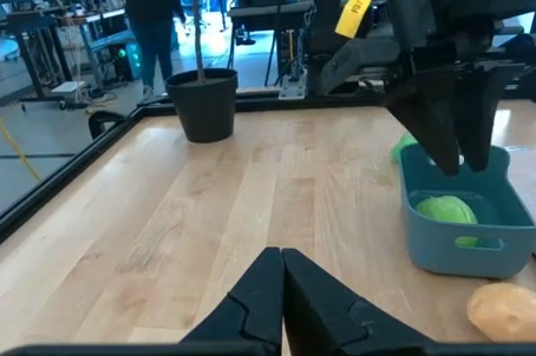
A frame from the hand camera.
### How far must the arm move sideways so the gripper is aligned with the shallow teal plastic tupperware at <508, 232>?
7.1 inches right to line up with the shallow teal plastic tupperware at <508, 232>.

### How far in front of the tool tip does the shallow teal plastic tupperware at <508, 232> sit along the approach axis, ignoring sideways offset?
6.3 inches forward.

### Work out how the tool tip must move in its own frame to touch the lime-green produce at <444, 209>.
Measured from the fingertips in the gripper frame, the lime-green produce at <444, 209> lies 6.1 inches right, 2.4 inches down and 8.2 inches forward.

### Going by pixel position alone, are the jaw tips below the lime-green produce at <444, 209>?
Yes.

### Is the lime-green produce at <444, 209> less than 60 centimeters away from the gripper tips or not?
Yes

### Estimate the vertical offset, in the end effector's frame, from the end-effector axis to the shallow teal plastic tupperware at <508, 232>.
For the arm to point straight at the shallow teal plastic tupperware at <508, 232>, its up/down shift in the tool frame is 2.4 inches down.

